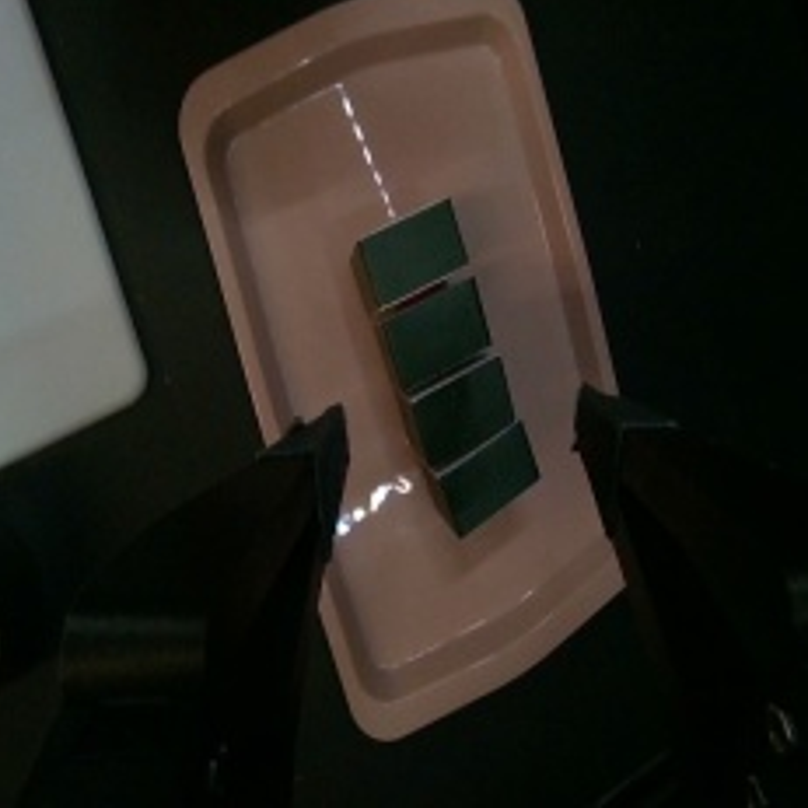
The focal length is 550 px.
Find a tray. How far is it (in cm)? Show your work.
Position in the image: (365, 113)
Edge pixels: (257, 399), (595, 310)
Size in the image = sqrt((595 - 257)^2 + (399 - 310)^2) = 350 px
True size: about 15.6 cm
Depth = focal length * true size / size in the image = 550 * 15.6 / 350 = 24.5 cm
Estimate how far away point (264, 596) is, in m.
0.088
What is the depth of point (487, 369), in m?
0.220
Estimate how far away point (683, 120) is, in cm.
28.3
